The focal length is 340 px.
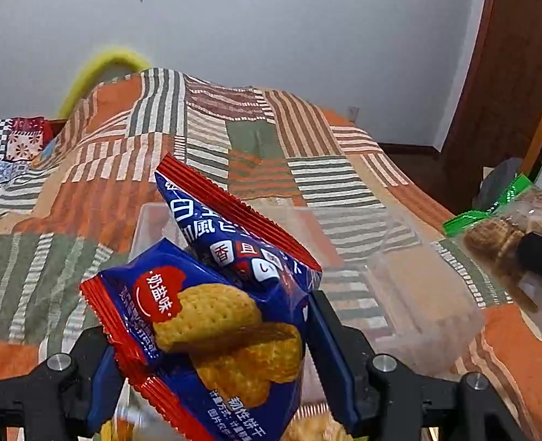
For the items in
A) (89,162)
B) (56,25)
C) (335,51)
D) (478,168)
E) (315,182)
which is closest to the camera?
(89,162)

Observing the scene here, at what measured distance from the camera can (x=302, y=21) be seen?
4.578 feet

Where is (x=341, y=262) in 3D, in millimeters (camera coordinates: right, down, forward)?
(81, 48, 373)

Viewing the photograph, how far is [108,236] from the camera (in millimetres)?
316

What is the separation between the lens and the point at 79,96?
123.6cm

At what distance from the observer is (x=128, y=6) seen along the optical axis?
42.56 inches

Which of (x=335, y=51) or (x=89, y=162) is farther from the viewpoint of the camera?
(x=335, y=51)

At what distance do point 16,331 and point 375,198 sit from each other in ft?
1.71

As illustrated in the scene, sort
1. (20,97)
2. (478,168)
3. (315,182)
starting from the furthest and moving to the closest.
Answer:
1. (478,168)
2. (20,97)
3. (315,182)

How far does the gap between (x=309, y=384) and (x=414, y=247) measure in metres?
0.26

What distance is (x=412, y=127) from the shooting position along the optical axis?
2090mm

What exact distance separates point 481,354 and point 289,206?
0.34 metres

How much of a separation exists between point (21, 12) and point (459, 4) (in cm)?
240.7

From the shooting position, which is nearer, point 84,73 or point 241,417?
point 241,417

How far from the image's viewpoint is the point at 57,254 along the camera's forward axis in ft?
0.88

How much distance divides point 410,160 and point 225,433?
91.70 inches

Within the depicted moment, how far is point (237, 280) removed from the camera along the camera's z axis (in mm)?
101

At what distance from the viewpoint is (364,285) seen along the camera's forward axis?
337 mm

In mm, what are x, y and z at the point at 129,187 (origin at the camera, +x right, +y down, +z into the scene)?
(-196, -46, 434)

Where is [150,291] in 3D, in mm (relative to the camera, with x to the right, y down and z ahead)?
(-34, 21, 89)

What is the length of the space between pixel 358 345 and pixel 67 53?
1527 mm

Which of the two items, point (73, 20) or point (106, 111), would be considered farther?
point (73, 20)

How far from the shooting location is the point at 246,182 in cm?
55.0
